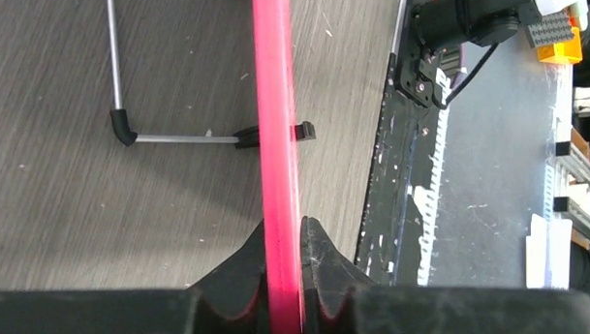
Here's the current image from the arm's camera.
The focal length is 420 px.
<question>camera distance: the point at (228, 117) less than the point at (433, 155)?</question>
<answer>Yes.</answer>
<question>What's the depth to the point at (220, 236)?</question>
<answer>That's 13.2 inches.</answer>
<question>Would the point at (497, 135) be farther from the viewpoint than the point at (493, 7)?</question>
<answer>Yes.</answer>
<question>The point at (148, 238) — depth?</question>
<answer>Approximately 11.8 inches.</answer>
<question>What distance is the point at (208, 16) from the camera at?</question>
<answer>Close to 13.7 inches.</answer>
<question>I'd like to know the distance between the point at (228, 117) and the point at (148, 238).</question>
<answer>About 4.6 inches.</answer>
